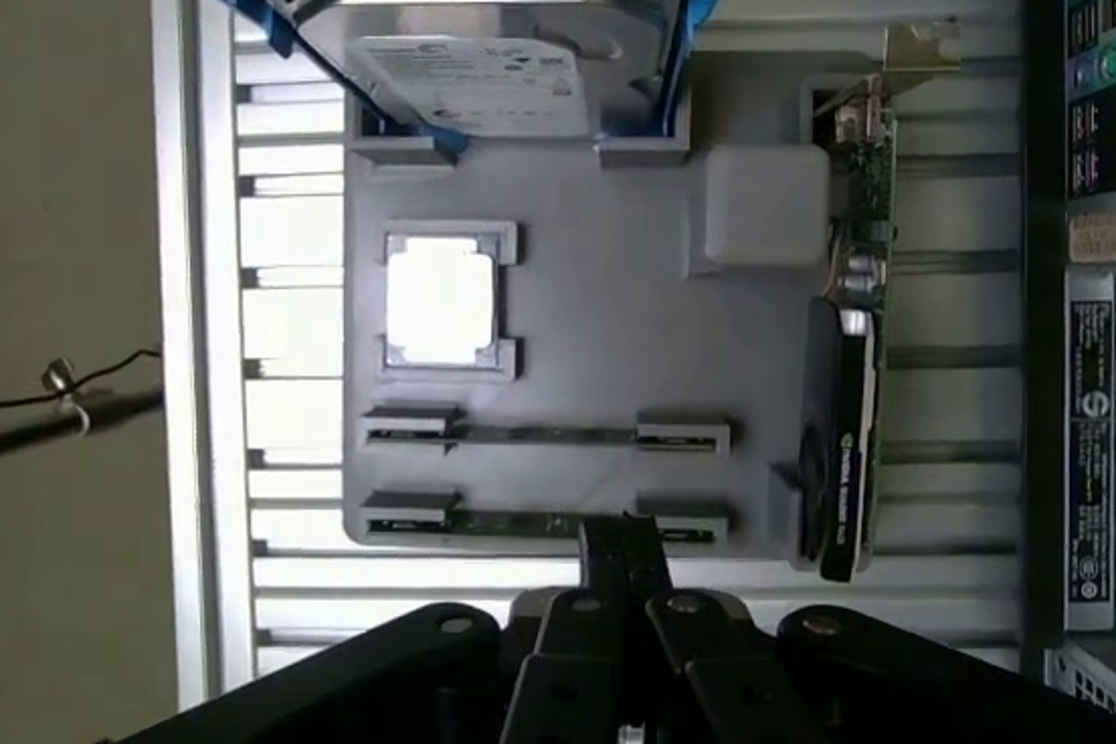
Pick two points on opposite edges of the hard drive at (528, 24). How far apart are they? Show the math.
Real span ≈ 11.0 cm
Endpoints: (262, 21), (699, 26)
Span in the image = √((699 - 262)² + (26 - 21)²) = 437 px
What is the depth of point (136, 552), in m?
1.232
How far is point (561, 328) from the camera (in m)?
0.328
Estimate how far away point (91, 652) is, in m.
1.249
